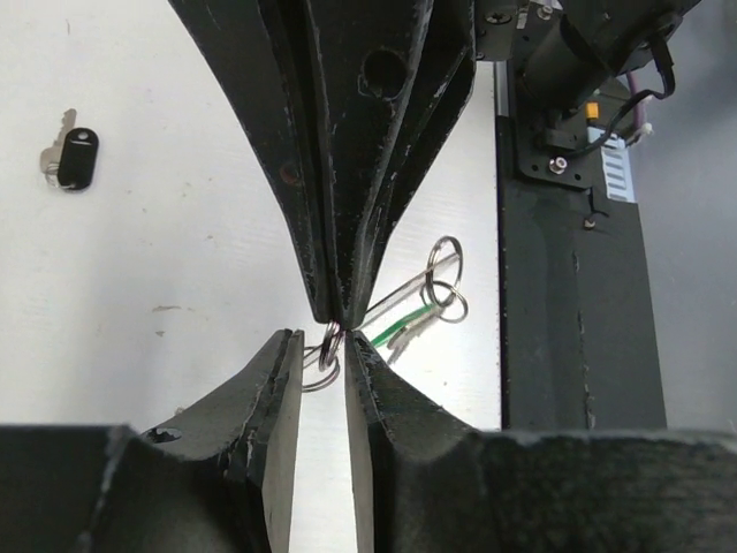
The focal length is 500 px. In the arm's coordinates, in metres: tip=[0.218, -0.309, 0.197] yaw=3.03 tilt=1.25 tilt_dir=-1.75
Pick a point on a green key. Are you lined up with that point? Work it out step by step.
Green key: pixel (387, 335)
Going straight down, the gripper lands at: (265, 408)
Offset right in the image ≈ 0.081 m
Offset up in the image ≈ 0.051 m
Image right, in the arm's axes = (cos(yaw), sin(yaw)) = (cos(3.03), sin(3.03)) = (-0.994, 0.111)
Image up, in the arm's axes = (-sin(yaw), cos(yaw)) = (-0.111, -0.994)
Move = offset right × image right + offset up × image up = 0.081 × (-0.994, 0.111) + 0.051 × (-0.111, -0.994) = (-0.086, -0.042) m
New position = tip + move = (0.218, -0.309) + (-0.086, -0.042) = (0.132, -0.351) m
Length of the move = √((-0.086)² + (-0.042)²) = 0.096 m
Lined up (within 0.02 m)? 0.096 ≥ 0.02, so no
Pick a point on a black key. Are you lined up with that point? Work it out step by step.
Black key: pixel (76, 158)
Going straight down, the gripper lands at: (265, 408)
Offset right in the image ≈ -0.137 m
Offset up in the image ≈ 0.159 m
Image right, in the arm's axes = (cos(yaw), sin(yaw)) = (cos(3.03), sin(3.03)) = (-0.994, 0.111)
Image up, in the arm's axes = (-sin(yaw), cos(yaw)) = (-0.111, -0.994)
Move = offset right × image right + offset up × image up = -0.137 × (-0.994, 0.111) + 0.159 × (-0.111, -0.994) = (0.119, -0.173) m
New position = tip + move = (0.218, -0.309) + (0.119, -0.173) = (0.337, -0.482) m
Length of the move = √(0.119² + (-0.173)²) = 0.210 m
Lined up (within 0.02 m)? 0.210 ≥ 0.02, so no
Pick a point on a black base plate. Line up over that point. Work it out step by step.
Black base plate: pixel (570, 323)
Going straight down, the gripper lands at: (265, 408)
Offset right in the image ≈ 0.227 m
Offset up in the image ≈ 0.070 m
Image right, in the arm's axes = (cos(yaw), sin(yaw)) = (cos(3.03), sin(3.03)) = (-0.994, 0.111)
Image up, in the arm's axes = (-sin(yaw), cos(yaw)) = (-0.111, -0.994)
Move = offset right × image right + offset up × image up = 0.227 × (-0.994, 0.111) + 0.070 × (-0.111, -0.994) = (-0.233, -0.044) m
New position = tip + move = (0.218, -0.309) + (-0.233, -0.044) = (-0.015, -0.353) m
Length of the move = √((-0.233)² + (-0.044)²) = 0.237 m
Lined up already (within 0.02 m)? 0.237 ≥ 0.02, so no
